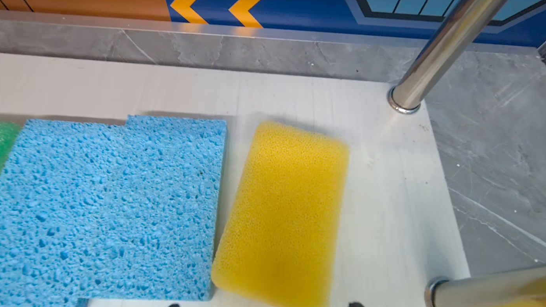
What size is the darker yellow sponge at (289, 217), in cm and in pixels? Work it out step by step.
True span ≈ 11.1 cm
Edges: (266, 303), (312, 132)
Apparent span = sqrt((312 - 266)^2 + (303 - 132)^2) = 177 px
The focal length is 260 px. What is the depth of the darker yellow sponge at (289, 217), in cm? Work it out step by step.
Depth = focal length * true span / apparent span = 260 * 11.1 / 177 = 16.3 cm
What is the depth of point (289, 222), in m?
0.168
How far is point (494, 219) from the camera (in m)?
0.271
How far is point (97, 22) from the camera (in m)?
0.371
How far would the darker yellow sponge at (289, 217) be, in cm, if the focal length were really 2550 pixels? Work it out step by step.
Depth = focal length * true span / apparent span = 2550 * 11.1 / 177 = 159.9 cm
